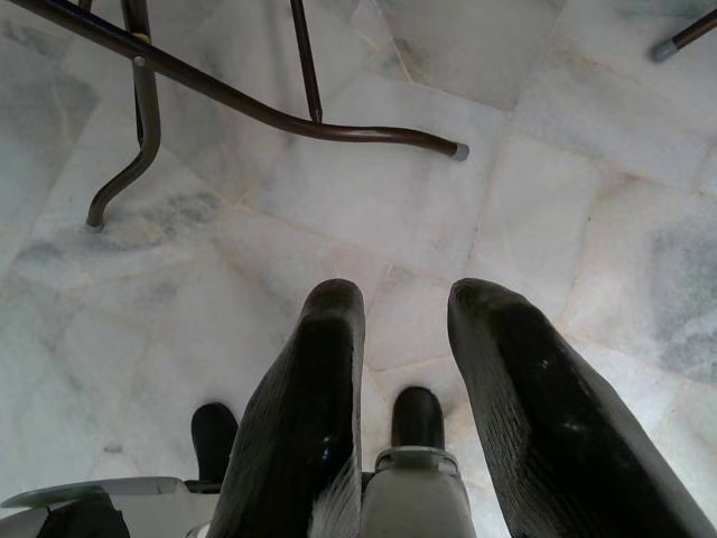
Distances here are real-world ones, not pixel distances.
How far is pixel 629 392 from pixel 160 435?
67.7cm

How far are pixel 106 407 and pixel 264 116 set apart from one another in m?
0.519

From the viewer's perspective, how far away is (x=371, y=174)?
0.720 metres

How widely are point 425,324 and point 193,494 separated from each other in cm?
37.1

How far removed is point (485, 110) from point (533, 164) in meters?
0.116

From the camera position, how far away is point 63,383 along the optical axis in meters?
0.731

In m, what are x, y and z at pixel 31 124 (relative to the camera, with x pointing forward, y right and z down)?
(0.857, -0.623, -0.271)

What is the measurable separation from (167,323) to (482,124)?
0.589 metres

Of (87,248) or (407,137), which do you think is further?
(87,248)

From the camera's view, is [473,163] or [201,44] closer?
[473,163]

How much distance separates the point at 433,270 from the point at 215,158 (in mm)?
412

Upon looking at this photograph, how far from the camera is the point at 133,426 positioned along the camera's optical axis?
2.290 feet

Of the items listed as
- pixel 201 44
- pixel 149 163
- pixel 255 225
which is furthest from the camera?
pixel 201 44

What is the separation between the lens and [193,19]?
852 millimetres

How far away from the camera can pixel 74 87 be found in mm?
859

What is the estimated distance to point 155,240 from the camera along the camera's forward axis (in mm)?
755

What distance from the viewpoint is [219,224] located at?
2.436 ft

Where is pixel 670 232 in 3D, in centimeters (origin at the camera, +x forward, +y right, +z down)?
(63.9, 44.1, -4.9)

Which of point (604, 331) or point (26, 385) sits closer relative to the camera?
point (604, 331)

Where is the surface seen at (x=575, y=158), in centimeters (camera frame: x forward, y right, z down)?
(67.9, 32.5, -16.3)

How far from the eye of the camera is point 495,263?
0.665 m

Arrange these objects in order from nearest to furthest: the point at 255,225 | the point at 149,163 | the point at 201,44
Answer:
the point at 149,163 → the point at 255,225 → the point at 201,44

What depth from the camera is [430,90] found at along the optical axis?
735 millimetres
